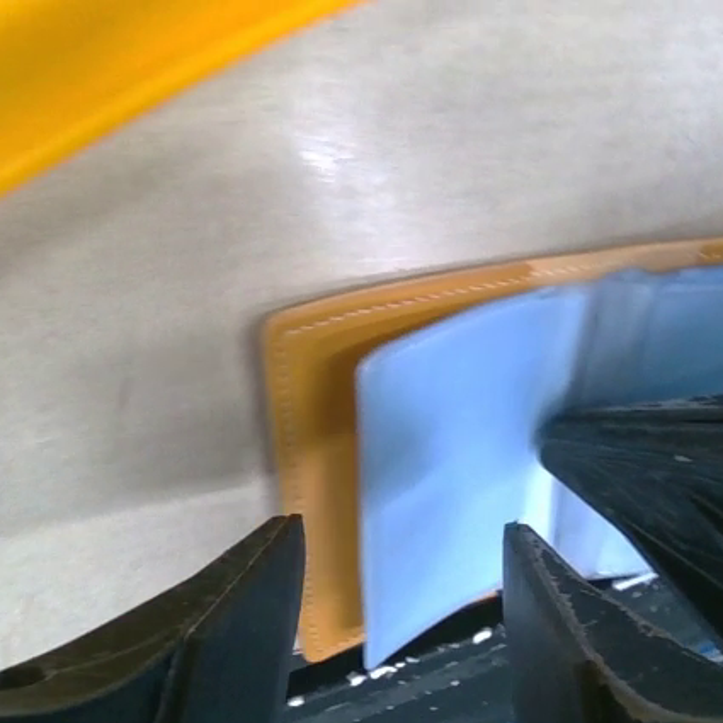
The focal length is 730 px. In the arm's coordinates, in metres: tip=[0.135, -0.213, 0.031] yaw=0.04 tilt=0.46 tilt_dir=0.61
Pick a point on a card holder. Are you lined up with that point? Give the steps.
Card holder: pixel (303, 427)
Going straight down, the gripper lands at: (369, 477)
Error right in the picture ~ -0.012 m
Error up in the picture ~ 0.014 m
Picture right, in the arm's axes = (cos(yaw), sin(yaw)) = (cos(0.04), sin(0.04)) = (0.999, 0.040)
Picture up, in the arm's axes = (-sin(yaw), cos(yaw)) = (-0.040, 0.999)
Move = error right * picture right + error up * picture up = -0.012 * (0.999, 0.040) + 0.014 * (-0.040, 0.999) = (-0.013, 0.014) m
Target = tip + move = (0.135, -0.213) + (-0.013, 0.014) = (0.122, -0.199) m
Distance to move = sqrt((-0.013)**2 + 0.014**2) = 0.019 m
Lined up (within 0.02 m)? 0.019 < 0.02, so yes
